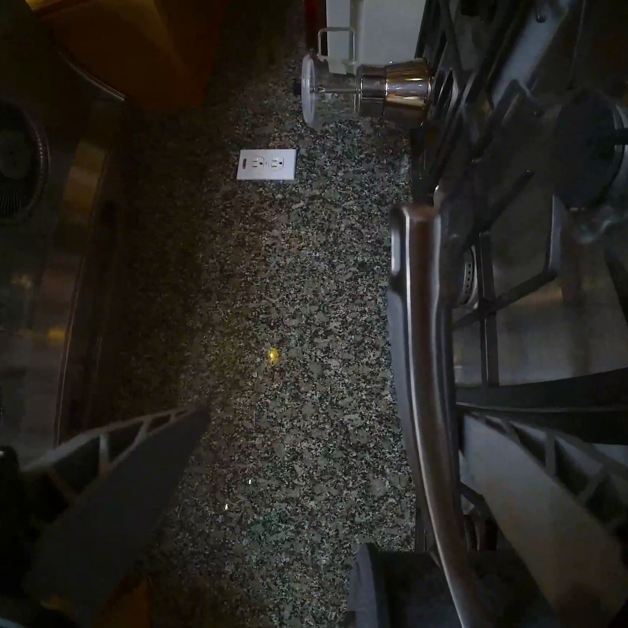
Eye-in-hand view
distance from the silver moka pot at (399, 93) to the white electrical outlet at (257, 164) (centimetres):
31
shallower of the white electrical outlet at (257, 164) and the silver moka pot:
silver moka pot
